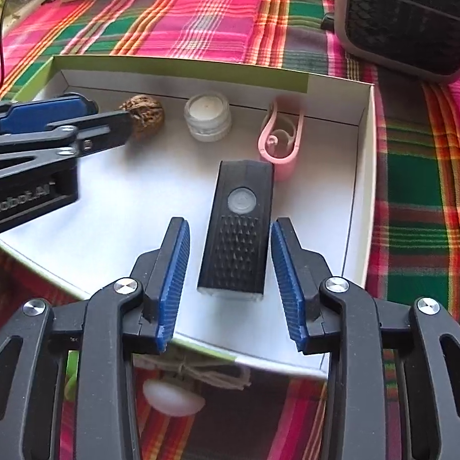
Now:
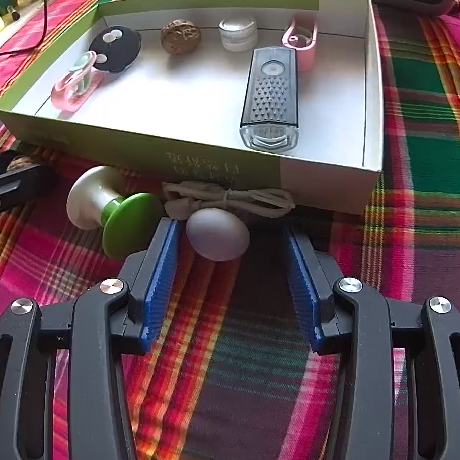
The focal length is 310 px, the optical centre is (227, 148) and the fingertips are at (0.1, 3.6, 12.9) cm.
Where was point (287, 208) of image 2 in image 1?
[242, 385]
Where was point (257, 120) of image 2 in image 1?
[217, 284]
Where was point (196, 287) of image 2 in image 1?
[155, 428]
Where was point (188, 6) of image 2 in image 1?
[154, 73]
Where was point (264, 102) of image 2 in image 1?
[227, 258]
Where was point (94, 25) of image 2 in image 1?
[50, 82]
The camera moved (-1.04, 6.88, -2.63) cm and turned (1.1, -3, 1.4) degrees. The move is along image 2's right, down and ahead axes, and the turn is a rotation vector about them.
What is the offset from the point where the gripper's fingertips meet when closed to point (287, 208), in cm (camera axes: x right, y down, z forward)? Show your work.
Match in image 1: (242, 385)
Lens distortion: too large to triangulate
Depth ≈ 12.0 cm
Right of the camera = (x − centre x) × depth / focal length = (287 − 227) × 12.0 / 310 = 2.3 cm
Down from the camera = (y − centre y) × depth / focal length = (208 − 148) × 12.0 / 310 = 2.3 cm
From the fingertips = (right, down, depth) − fingertips = (2.3, 2.3, 12.0) − (0.1, 3.6, 12.9) = (2.2, -1.3, -0.9) cm
Would the fingertips close on that exact spot? maybe
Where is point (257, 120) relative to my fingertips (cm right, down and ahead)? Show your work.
Match in image 1: (217, 284)
Lens distortion: large, but it mostly cancels out here
With the camera's turn undone = (217, 284) rotated by (-1.1, 3, -1.4) degrees = (237, 291)
Parallax in y = 291 − 120 = 171 px
Pixels from centre = 291 − 148 = 143 px
Depth = (focal length × move down − pixels from centre × move ahead) / parallax = (310 × 6.88 − 143 × (-2.63)) / 171 = (2132.8 − (-376.09)) / 171 = 2508.89 / 171 = 14.7 cm
Right of the camera = (x − centre x) × depth / focal length = (257 − 227) × 14.7 / 310 = 1.4 cm
Down from the camera = (y − centre y) × depth / focal length = (120 − 148) × 14.7 / 310 = -1.3 cm
From the fingertips = (right, down, depth) − fingertips = (1.4, -1.3, 14.7) − (0.1, 3.6, 12.9) = (1.3, -4.9, 1.8) cm
Would the fingertips close on that exact spot? no
